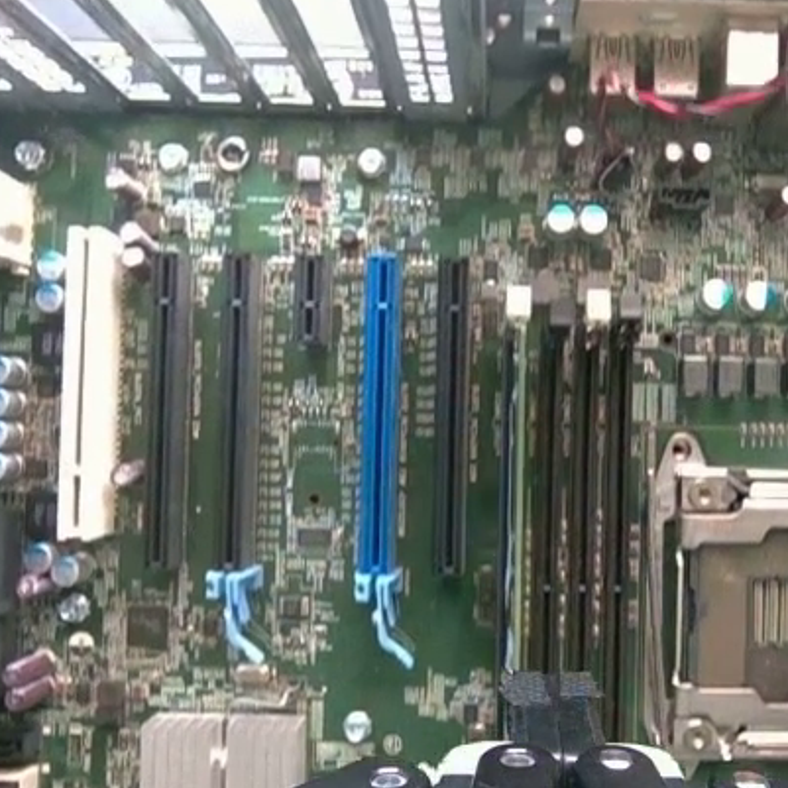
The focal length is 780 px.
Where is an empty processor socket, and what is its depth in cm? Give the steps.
Location: (779, 606)
Opposite edges: (769, 471), (780, 760)
Apparent span = √((780 − 769)² + (760 − 471)²) = 289 px
Physical span ≈ 8.4 cm
Distance from the camera = focal length × physical span ÷ apparent span = 780 × 8.4 ÷ 289 = 22.7 cm
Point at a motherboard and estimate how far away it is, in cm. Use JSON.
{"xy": [476, 321], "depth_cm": 23.0}
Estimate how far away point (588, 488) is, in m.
0.227
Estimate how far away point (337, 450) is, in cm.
22.8
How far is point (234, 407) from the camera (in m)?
0.221
